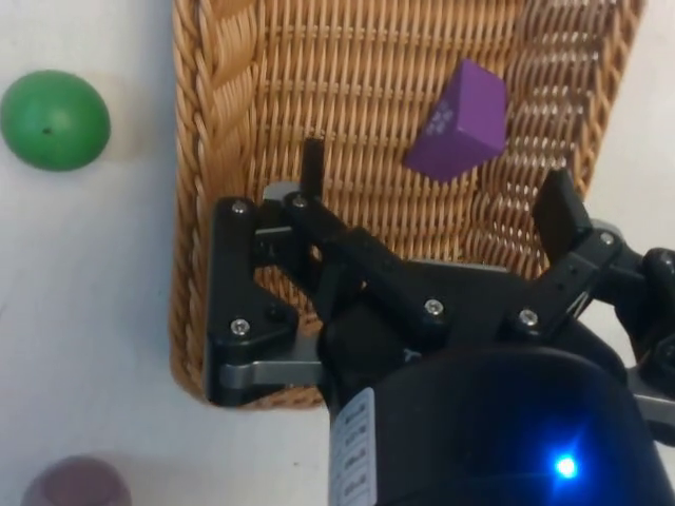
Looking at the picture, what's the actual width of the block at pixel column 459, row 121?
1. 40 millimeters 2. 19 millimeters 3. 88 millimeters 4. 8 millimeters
1.
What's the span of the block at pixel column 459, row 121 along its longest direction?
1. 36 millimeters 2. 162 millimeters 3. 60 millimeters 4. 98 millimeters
3.
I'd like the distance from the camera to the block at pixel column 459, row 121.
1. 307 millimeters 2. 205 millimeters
1.
